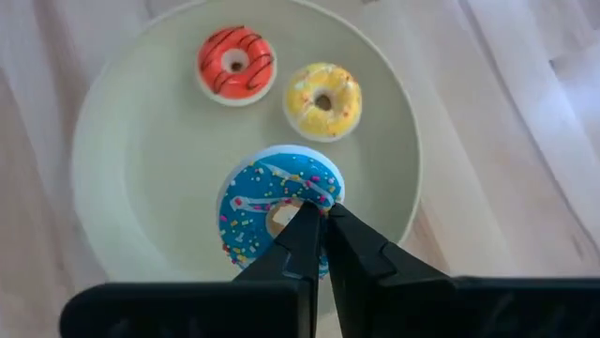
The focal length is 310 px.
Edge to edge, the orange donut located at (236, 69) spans 0.05 m.
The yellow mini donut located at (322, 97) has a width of 0.05 m.
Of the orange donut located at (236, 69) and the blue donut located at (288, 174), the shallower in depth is the blue donut.
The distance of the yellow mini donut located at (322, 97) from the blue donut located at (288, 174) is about 0.10 m.
